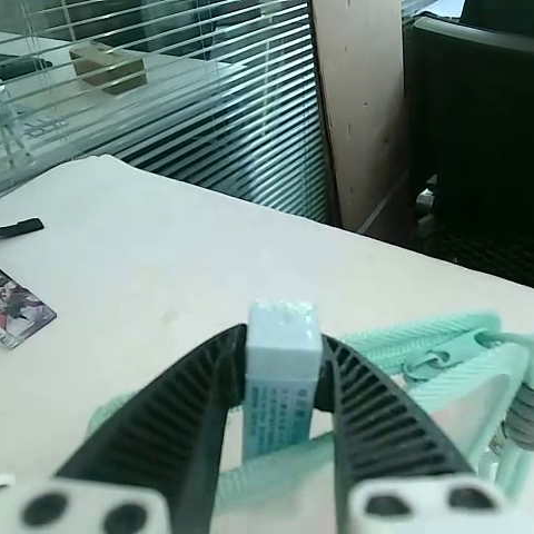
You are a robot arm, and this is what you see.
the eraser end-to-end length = 0.039 m
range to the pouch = 0.183 m
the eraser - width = 0.017 m
